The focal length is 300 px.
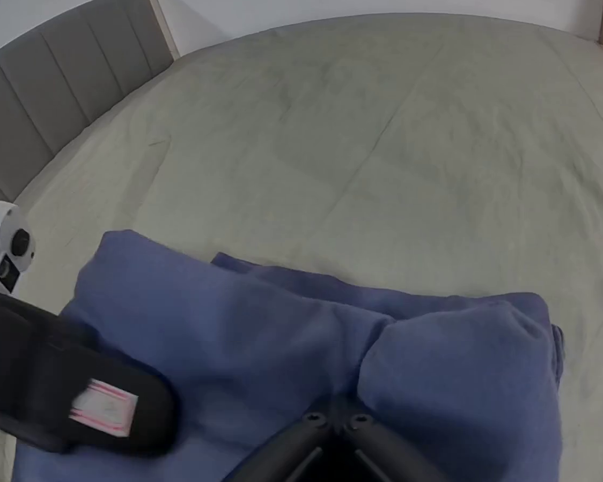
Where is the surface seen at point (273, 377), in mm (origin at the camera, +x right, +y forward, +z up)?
(-12, 115, -55)

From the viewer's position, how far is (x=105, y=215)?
262 mm

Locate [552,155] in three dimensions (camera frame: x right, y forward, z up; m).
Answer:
(0.187, 0.174, 0.072)

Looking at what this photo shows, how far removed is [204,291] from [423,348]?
9.6 cm

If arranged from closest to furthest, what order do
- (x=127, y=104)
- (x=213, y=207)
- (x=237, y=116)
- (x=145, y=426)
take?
(x=145, y=426) → (x=213, y=207) → (x=237, y=116) → (x=127, y=104)

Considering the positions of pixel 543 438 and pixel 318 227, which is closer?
pixel 543 438

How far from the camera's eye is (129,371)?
11.3 centimetres

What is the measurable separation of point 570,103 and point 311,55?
390 millimetres

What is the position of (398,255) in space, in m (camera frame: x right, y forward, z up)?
(0.049, 0.149, -0.007)

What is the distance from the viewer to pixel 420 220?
161 millimetres

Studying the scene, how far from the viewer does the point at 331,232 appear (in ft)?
0.56

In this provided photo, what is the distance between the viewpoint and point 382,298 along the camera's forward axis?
0.13 m

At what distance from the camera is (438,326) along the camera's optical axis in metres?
0.10

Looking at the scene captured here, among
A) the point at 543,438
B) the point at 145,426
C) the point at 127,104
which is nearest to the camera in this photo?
the point at 543,438

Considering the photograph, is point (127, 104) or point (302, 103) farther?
point (127, 104)

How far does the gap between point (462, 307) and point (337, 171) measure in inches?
5.03

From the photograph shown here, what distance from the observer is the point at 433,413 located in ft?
0.28

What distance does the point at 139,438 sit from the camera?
100 mm

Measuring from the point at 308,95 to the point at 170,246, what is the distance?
22.5cm

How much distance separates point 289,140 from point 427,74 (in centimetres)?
20.0

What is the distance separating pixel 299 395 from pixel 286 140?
20.8 centimetres

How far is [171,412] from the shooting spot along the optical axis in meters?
0.12
